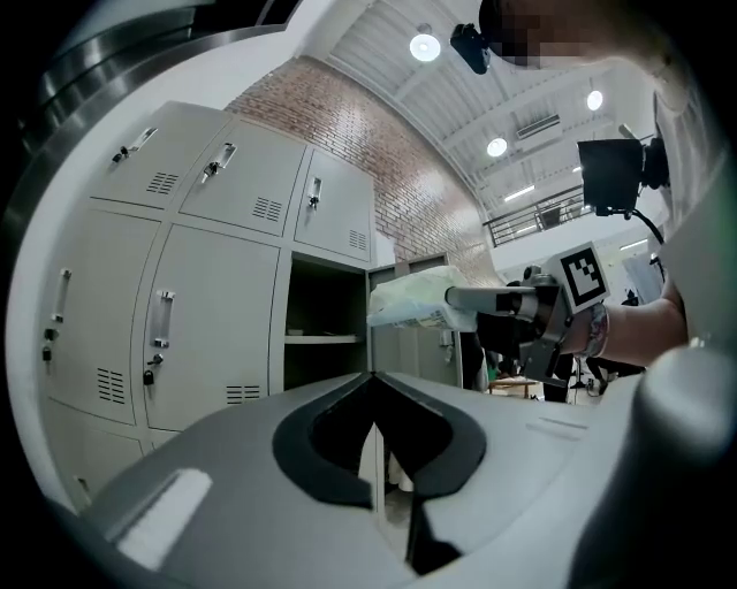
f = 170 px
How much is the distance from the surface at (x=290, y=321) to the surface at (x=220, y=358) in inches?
14.6 inches

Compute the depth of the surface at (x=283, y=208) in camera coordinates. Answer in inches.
16.4 inches

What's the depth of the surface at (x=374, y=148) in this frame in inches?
61.7 inches

